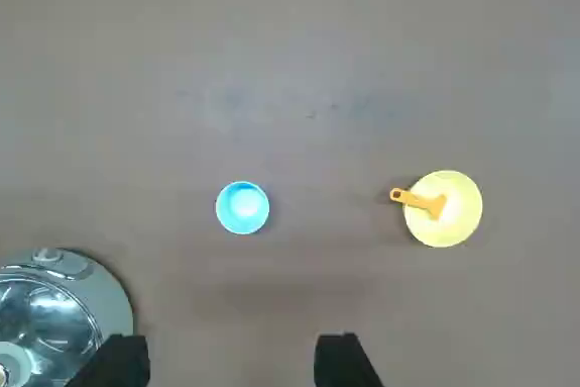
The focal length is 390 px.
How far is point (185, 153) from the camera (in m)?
0.632
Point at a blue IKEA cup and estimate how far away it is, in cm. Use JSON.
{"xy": [242, 206], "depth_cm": 63.6}
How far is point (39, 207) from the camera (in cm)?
65.2
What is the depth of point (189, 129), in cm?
62.6
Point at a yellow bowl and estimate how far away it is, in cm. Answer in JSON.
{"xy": [457, 221], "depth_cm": 62.5}
